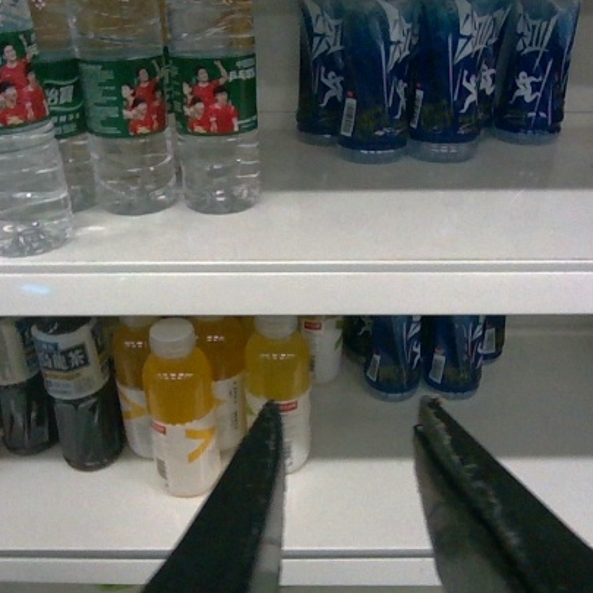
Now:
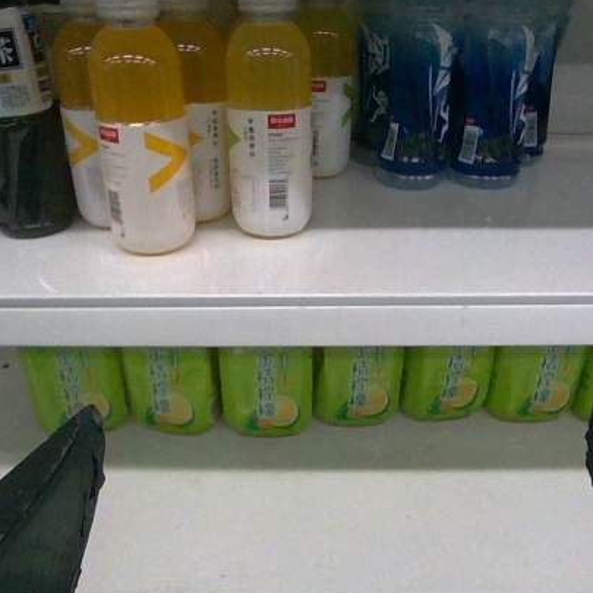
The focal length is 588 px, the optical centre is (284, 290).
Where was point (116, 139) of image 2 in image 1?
[164, 432]
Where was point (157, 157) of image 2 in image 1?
[194, 441]
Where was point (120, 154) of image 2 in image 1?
[167, 441]
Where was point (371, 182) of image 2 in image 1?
[358, 388]
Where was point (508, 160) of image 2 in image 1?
[468, 378]
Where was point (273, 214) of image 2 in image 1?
hidden
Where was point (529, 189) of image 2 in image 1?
[486, 398]
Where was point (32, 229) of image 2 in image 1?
[91, 465]
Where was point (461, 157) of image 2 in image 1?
[431, 373]
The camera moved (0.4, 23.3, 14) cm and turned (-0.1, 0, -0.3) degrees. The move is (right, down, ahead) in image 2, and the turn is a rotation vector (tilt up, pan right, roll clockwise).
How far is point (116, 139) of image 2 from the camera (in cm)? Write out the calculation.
In image 1: (164, 432)
Lens distortion: small
With the camera's turn undone = (164, 432) rotated by (0.1, 0, 0.3) degrees = (163, 430)
Shift in y = 430 − 139 = 291 px
Pixels from centre = 430 − 290 = 140 px
Depth = (focal length × move down − pixels from centre × move ahead) ÷ shift = (588 × 23.3 − 140 × 14) ÷ 291 = (13700.4 − 1960) ÷ 291 = 11740.4 ÷ 291 = 40.3 cm
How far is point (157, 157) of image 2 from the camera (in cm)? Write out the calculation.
In image 1: (194, 441)
Lens distortion: small
With the camera's turn undone = (194, 441) rotated by (0.1, 0, 0.3) degrees = (193, 439)
Shift in y = 439 − 157 = 282 px
Pixels from centre = 439 − 290 = 149 px
Depth = (focal length × move down − pixels from centre × move ahead) ÷ shift = (588 × 23.3 − 149 × 14) ÷ 282 = (13700.4 − 2086) ÷ 282 = 11614.4 ÷ 282 = 41.2 cm
